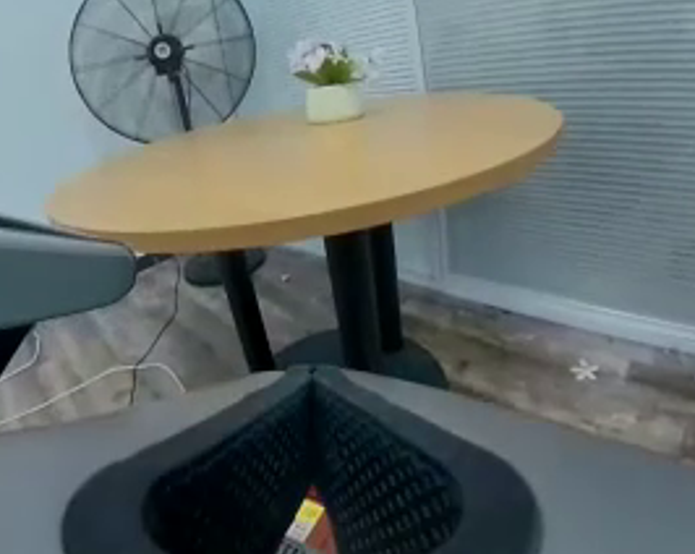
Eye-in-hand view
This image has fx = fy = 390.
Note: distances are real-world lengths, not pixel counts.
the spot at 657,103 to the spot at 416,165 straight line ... 812 mm
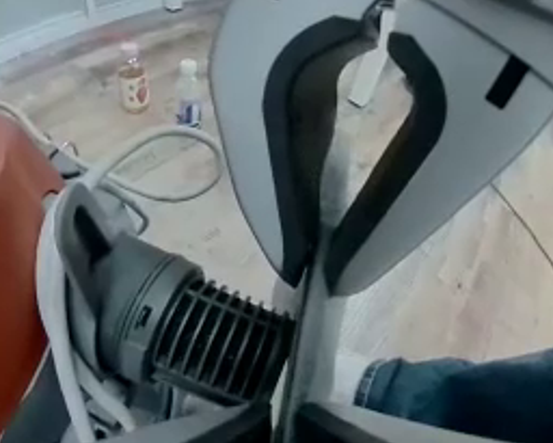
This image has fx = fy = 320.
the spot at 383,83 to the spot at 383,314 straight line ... 908 mm
